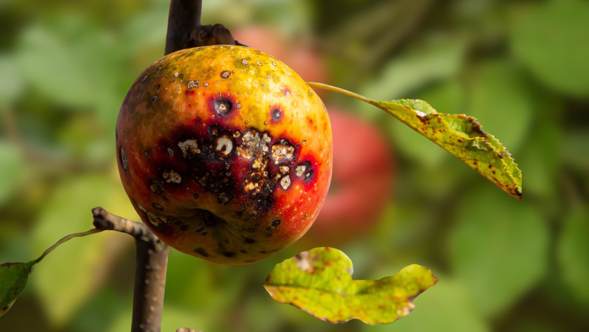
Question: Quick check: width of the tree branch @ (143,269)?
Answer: About 12 mm

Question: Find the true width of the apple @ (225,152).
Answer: About 70 mm

